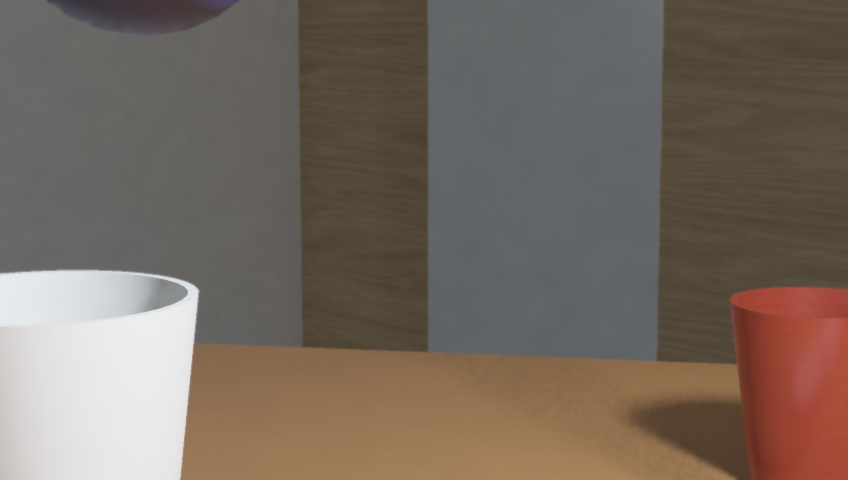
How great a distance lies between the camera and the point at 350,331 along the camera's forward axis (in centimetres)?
447.3

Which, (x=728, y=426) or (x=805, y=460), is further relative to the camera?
(x=728, y=426)

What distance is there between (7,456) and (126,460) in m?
0.032

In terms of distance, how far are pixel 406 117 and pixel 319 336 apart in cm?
71.1

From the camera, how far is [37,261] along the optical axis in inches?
157.07

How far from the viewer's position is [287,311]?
457.0 cm

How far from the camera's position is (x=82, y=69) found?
4.022 m

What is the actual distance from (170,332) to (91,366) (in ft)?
0.089

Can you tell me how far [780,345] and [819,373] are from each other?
18 millimetres

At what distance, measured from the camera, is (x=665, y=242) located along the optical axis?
369.1cm

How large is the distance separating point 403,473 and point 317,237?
3.840 meters

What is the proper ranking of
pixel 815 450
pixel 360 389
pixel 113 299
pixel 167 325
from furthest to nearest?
pixel 360 389, pixel 815 450, pixel 113 299, pixel 167 325

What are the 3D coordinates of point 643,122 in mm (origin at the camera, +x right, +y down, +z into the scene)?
(374, -200, 2829)

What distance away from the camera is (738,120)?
3520mm

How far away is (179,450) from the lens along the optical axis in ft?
1.591

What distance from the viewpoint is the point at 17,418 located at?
0.445 metres

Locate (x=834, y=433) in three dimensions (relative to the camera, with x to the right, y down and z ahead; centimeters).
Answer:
(16.1, 7.6, 65.0)

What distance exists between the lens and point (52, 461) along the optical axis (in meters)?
0.450

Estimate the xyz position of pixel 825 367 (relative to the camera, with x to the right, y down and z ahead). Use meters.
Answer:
(0.155, 0.049, 0.642)

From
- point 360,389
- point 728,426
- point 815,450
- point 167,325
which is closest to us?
point 167,325

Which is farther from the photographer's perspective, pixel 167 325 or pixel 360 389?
pixel 360 389

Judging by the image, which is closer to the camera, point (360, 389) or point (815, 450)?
point (815, 450)
